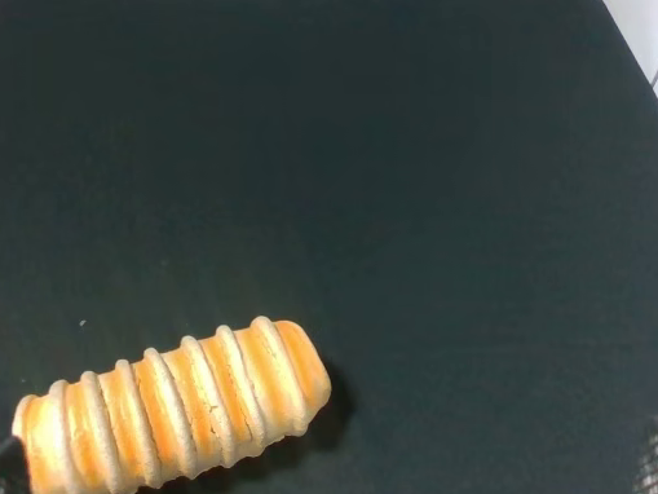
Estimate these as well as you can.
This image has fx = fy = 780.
In three-dimensional space, how far apart are the spot at (98,345) and the spot at (560,217)? (in cm) Format: JSON -> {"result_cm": 29.1}
Distance from the spot at (87,405) to the spot at (397,272)? (in cm) Format: JSON -> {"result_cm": 19.6}
Depth reading at the spot at (657,330)? (in cm) Format: JSON -> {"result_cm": 44.5}
Please compare the spot at (96,233) and the spot at (87,405) and say which is nearer to the camera. Format: JSON -> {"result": "spot at (87,405)"}
Check if the spot at (98,345) is closer to camera than the spot at (560,217). Format: JSON -> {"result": true}
Please estimate how far the spot at (96,233) lies from the spot at (657,330). (in cm) Format: JSON -> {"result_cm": 32.7}
What's the distance from my viewpoint to the spot at (397,272)? (in cm) Format: JSON -> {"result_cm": 45.9}
